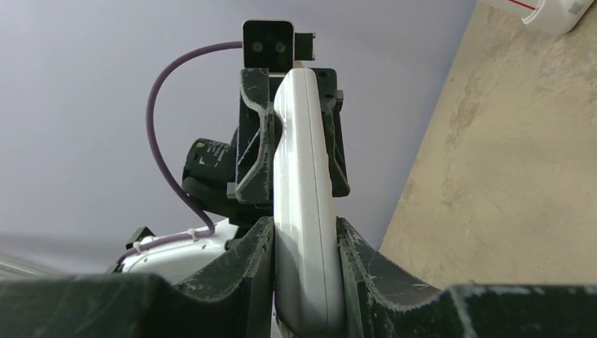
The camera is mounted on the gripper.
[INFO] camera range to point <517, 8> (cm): 36.2
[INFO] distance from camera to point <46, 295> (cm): 3.4
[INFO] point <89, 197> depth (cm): 76.2
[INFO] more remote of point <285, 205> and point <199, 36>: point <199, 36>
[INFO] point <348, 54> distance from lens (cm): 71.0
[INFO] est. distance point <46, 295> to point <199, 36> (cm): 75.4
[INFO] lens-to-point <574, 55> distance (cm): 34.9
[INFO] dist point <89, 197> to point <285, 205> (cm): 77.2
